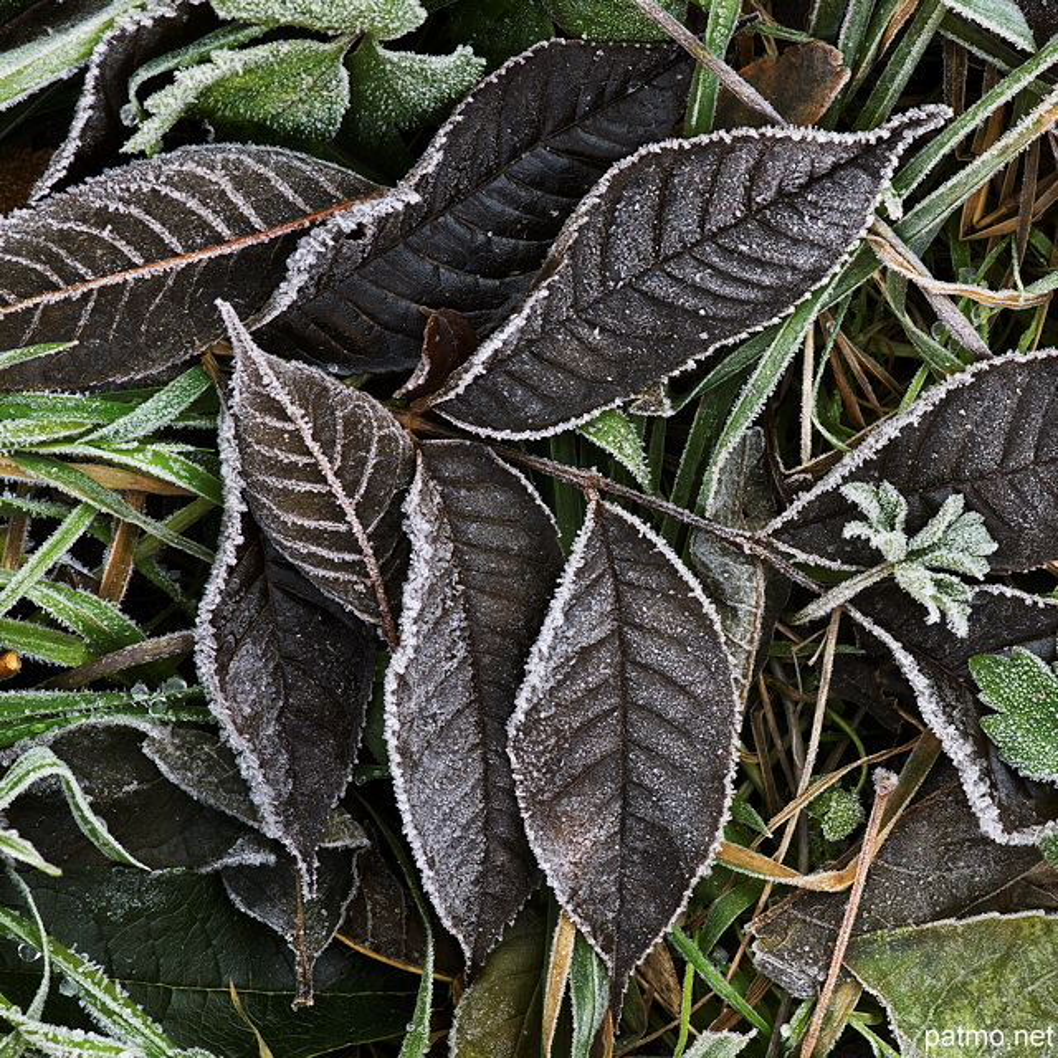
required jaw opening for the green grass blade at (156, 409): 0.4 centimetres
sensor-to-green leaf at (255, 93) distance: 21.2 centimetres
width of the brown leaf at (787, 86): 1.0 centimetres
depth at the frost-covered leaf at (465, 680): 20.9 centimetres
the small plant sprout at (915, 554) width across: 1.9 centimetres
